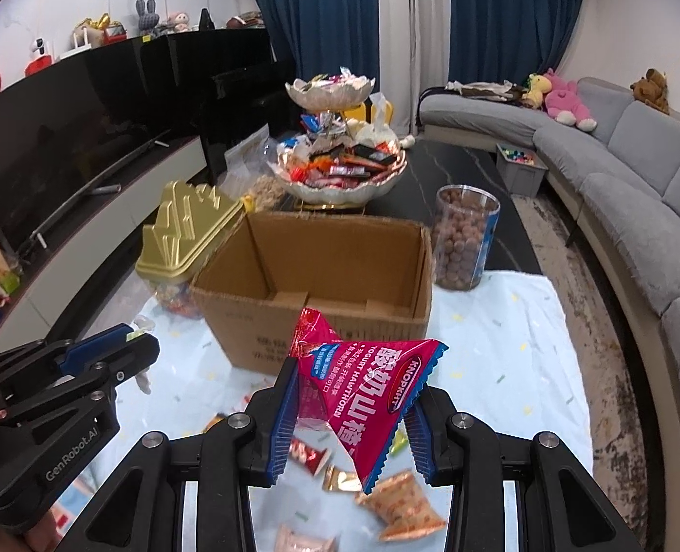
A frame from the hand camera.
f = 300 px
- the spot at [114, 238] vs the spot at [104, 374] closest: The spot at [104, 374].
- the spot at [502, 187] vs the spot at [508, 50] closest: The spot at [502, 187].
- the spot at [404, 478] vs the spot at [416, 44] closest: The spot at [404, 478].
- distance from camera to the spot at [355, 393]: 0.09 m.
